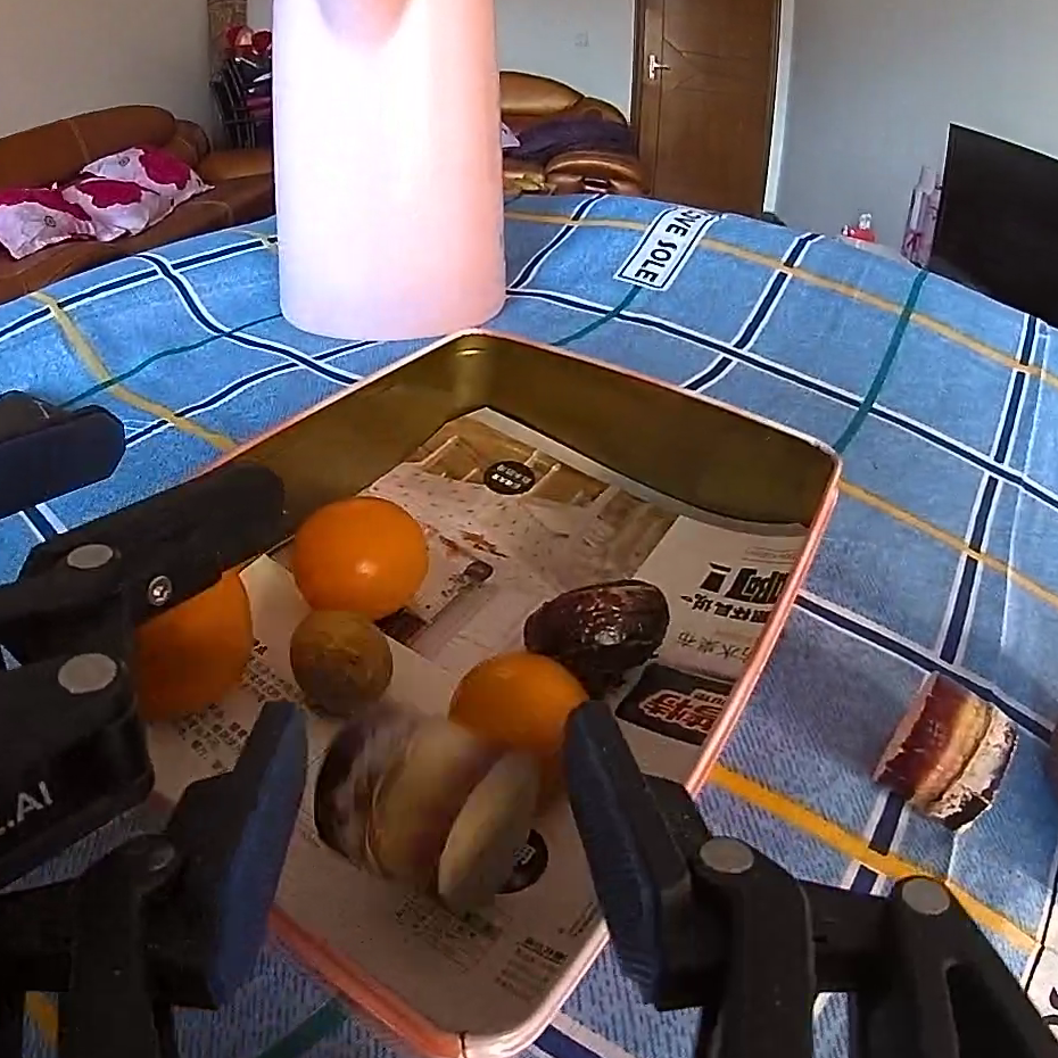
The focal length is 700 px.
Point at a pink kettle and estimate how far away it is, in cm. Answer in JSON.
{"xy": [386, 149], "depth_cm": 31.2}
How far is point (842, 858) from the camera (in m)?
0.135
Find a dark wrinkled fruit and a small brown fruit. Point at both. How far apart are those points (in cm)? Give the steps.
Dark wrinkled fruit: pixel (600, 623), depth ≈ 15.9 cm
Small brown fruit: pixel (340, 661), depth ≈ 16.7 cm
Gap in the image plane ≈ 6.2 cm
Depth gap = 16.7 − 15.9 = 0.8 cm
Distance = √(gap in the image plane² + depth gap²) = √(6.2² + 0.8²) = 6.3 cm
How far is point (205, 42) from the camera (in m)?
3.352
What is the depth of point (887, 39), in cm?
183.1
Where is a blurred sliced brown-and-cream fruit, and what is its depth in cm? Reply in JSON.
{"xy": [423, 809], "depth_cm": 11.5}
